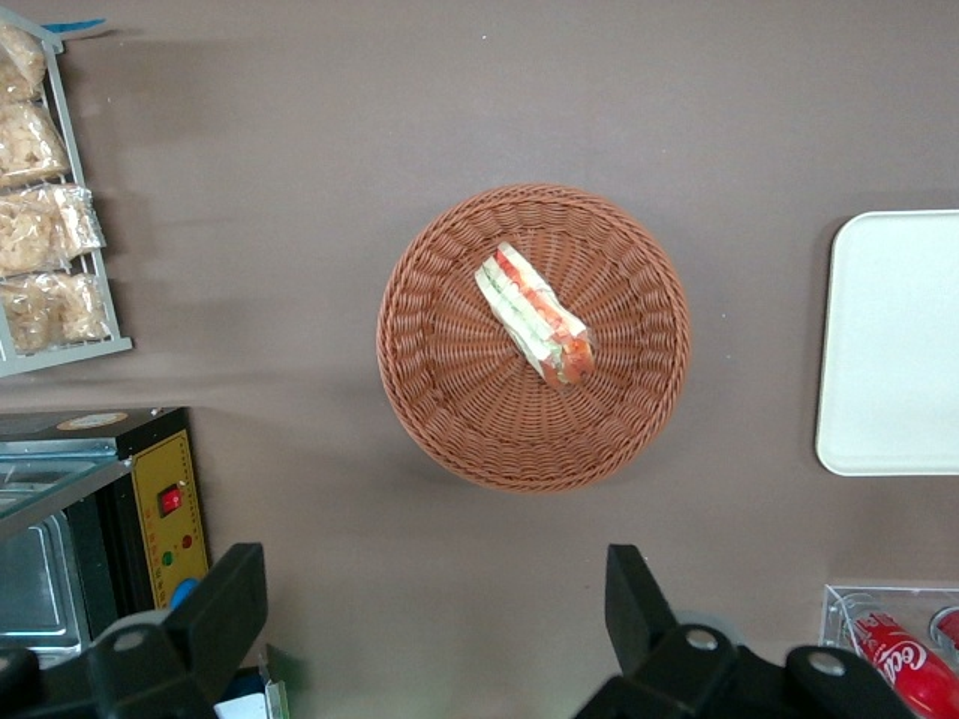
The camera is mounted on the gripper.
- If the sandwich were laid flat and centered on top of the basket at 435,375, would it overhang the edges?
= no
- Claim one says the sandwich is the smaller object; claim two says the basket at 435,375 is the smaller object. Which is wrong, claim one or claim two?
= claim two
